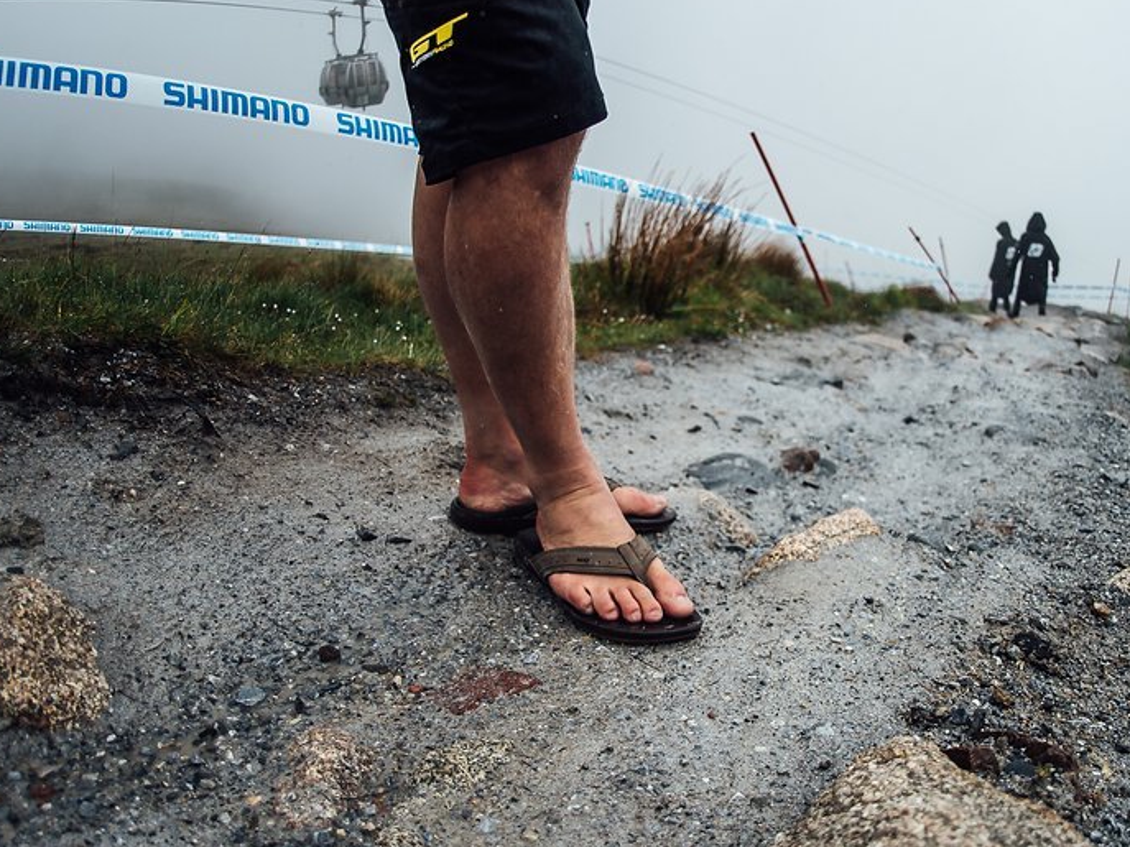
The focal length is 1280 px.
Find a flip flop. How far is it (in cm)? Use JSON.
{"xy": [528, 518], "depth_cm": 154.1}
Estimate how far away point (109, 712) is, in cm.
116.0
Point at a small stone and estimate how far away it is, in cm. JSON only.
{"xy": [37, 658], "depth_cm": 115.1}
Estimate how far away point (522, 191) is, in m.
1.258
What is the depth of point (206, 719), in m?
1.180
